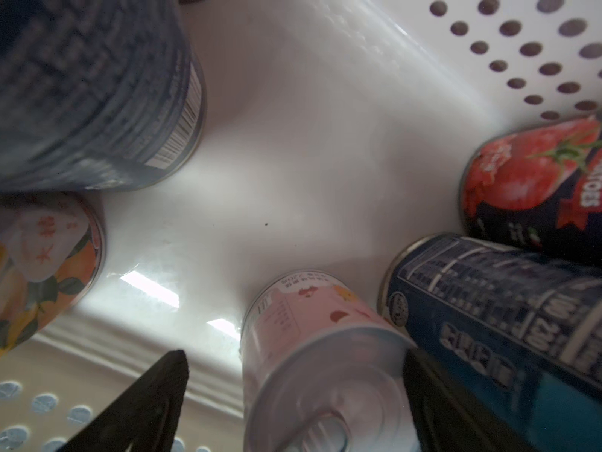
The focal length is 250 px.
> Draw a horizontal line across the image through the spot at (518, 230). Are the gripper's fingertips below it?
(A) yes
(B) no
(A)
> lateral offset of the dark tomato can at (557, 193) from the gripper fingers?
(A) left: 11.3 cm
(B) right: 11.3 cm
(B)
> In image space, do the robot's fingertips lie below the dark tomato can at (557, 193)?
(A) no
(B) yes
(B)
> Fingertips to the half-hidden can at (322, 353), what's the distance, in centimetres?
1.7 cm
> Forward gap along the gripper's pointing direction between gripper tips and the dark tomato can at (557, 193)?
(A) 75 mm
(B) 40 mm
(B)
